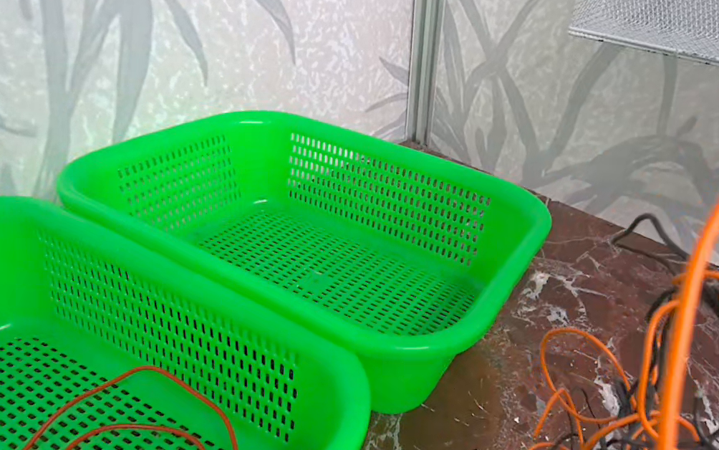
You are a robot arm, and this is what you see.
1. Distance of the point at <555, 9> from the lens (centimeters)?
65.6
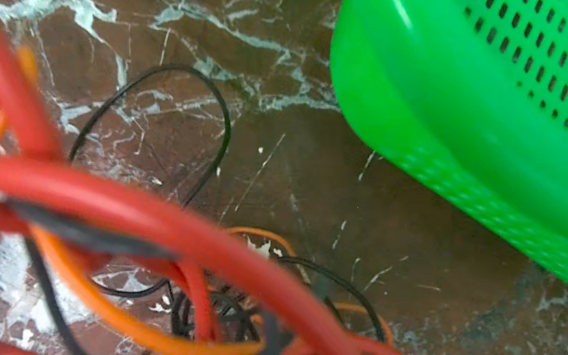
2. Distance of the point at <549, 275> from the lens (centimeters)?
20.8
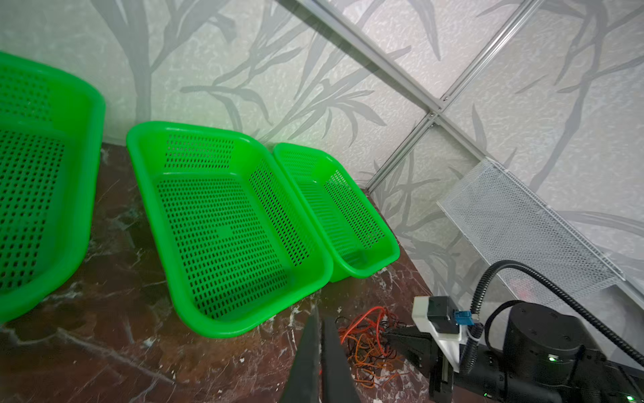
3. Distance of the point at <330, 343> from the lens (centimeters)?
7.6
